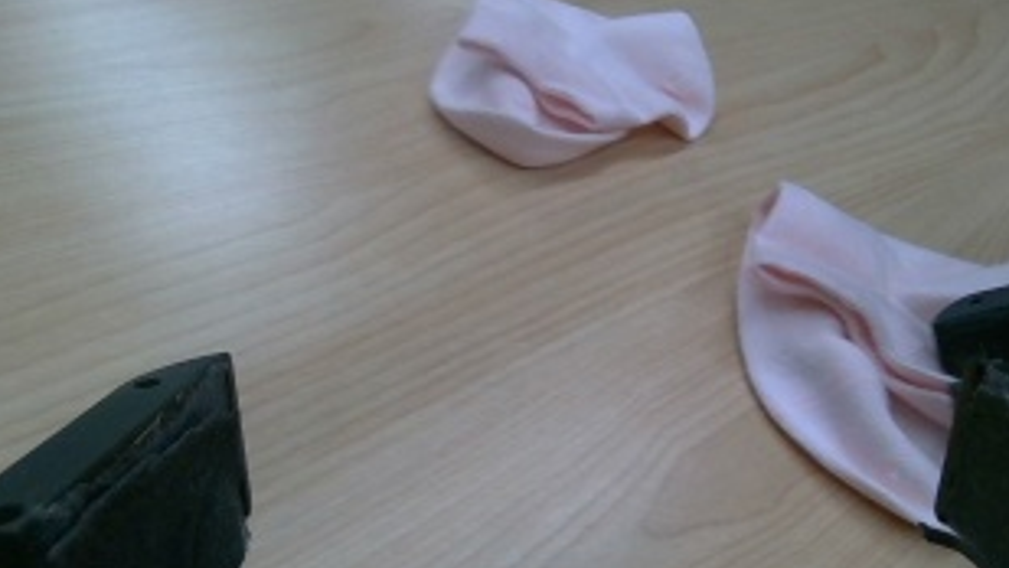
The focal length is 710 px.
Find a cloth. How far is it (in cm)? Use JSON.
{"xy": [556, 76], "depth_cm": 24.0}
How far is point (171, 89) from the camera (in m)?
0.232
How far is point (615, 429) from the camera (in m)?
0.173
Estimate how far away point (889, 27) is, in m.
0.363
